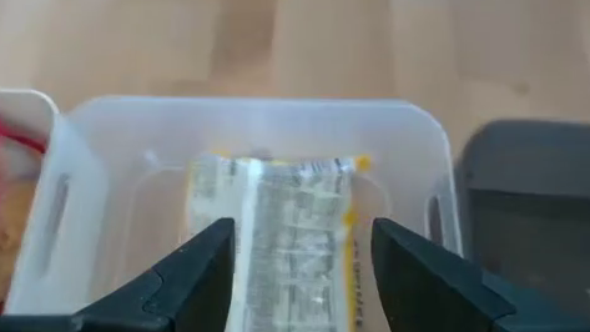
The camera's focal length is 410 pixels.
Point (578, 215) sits 27.2 cm from the camera.
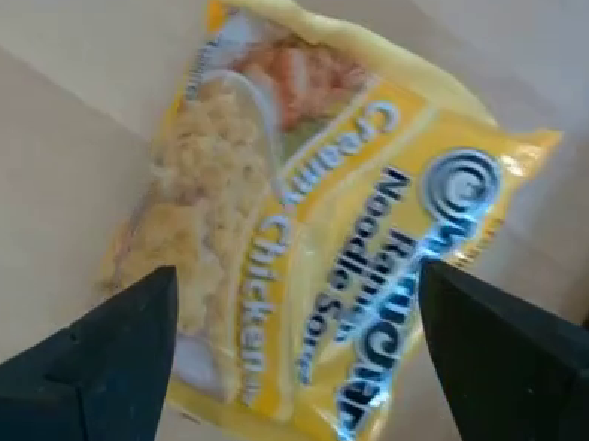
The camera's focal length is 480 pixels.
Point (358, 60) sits 12.2 cm from the camera.
